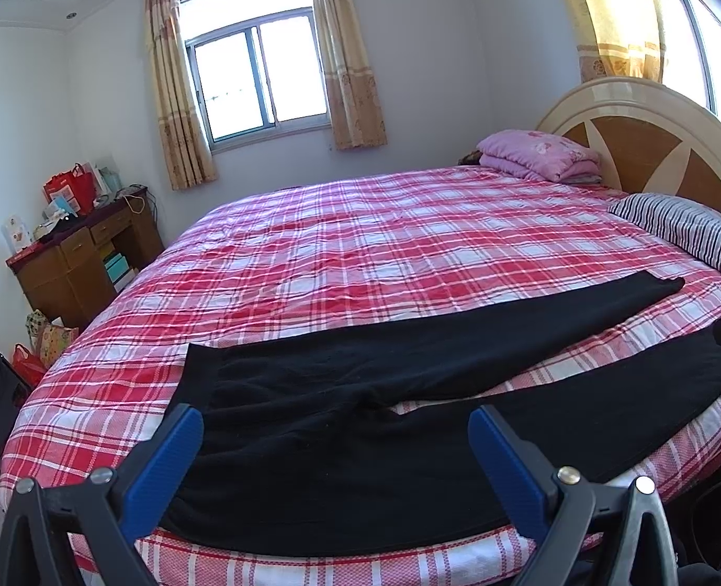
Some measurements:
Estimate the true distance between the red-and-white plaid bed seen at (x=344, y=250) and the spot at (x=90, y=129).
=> Roughly 276 centimetres.
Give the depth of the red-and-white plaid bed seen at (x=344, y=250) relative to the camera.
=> Roughly 70 centimetres.
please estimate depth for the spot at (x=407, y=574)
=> Roughly 17 centimetres.
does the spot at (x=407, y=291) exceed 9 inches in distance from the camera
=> Yes.
